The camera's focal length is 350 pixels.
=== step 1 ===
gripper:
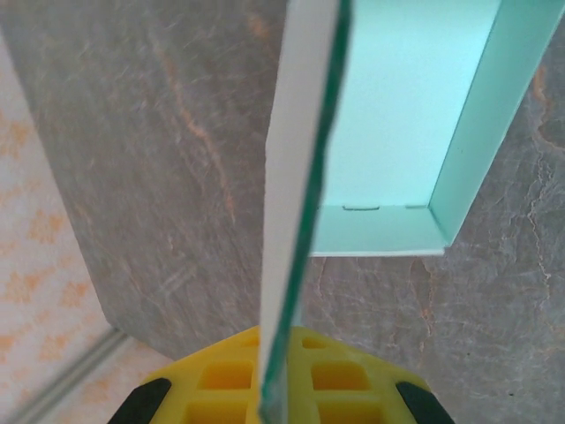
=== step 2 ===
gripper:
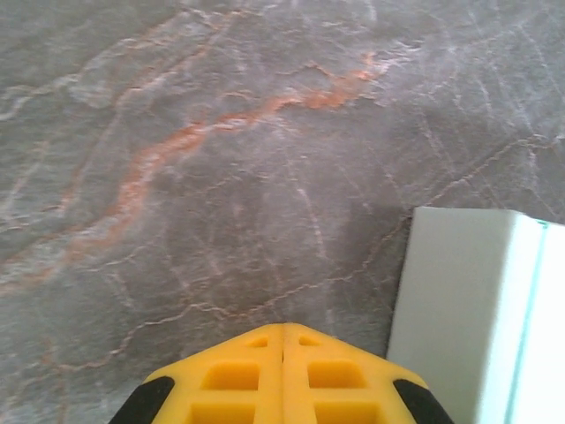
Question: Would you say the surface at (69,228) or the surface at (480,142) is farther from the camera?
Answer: surface at (480,142)

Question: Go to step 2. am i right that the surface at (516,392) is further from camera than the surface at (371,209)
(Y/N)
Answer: N

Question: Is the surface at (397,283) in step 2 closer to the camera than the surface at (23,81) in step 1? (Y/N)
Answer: Y

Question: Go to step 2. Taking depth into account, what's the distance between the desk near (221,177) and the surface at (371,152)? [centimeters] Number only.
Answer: 4.6

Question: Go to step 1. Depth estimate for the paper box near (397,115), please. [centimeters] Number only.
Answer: 21.2

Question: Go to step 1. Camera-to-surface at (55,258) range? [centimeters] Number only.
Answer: 54.2

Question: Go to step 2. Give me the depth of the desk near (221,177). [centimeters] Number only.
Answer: 9.8

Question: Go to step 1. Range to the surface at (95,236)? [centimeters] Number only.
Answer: 52.5

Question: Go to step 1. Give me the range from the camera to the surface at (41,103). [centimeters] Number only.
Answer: 42.4

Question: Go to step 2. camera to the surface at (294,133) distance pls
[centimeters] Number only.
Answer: 10.1

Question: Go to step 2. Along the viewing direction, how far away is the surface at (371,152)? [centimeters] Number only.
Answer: 10.6

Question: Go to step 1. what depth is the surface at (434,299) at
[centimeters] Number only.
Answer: 29.2

